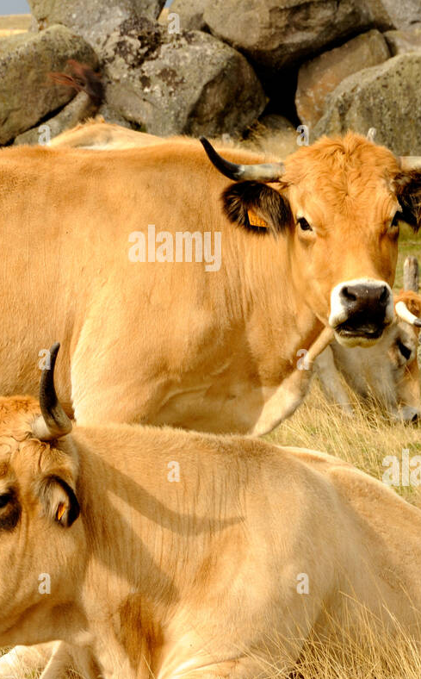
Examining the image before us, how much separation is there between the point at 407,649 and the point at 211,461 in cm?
125

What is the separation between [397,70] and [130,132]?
1555cm

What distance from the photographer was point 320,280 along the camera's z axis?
7.12 meters

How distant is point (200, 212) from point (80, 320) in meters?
1.05

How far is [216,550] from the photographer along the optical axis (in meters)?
5.37

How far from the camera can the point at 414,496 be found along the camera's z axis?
869cm

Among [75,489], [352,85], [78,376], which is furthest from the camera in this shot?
[352,85]

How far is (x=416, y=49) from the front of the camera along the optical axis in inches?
1093

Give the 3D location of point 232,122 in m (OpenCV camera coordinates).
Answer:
(0.48, -4.82, 27.07)

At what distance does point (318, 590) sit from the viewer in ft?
18.0

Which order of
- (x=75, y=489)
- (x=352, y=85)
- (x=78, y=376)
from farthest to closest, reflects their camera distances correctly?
1. (x=352, y=85)
2. (x=78, y=376)
3. (x=75, y=489)

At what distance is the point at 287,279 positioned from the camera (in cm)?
747

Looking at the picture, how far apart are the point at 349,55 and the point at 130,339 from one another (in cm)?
2239

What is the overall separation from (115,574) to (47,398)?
3.21ft

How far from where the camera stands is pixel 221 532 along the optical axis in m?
5.40

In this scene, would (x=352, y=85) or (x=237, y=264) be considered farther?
(x=352, y=85)

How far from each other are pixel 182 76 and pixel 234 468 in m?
21.6

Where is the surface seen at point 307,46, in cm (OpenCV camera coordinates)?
(222, -666, 2770)

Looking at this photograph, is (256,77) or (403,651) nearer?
(403,651)

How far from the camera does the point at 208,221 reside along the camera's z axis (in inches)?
294

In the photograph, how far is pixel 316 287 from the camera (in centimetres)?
719

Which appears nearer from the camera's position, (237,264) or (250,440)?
(250,440)

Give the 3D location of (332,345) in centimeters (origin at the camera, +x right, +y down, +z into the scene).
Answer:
(125, 6, 1257)
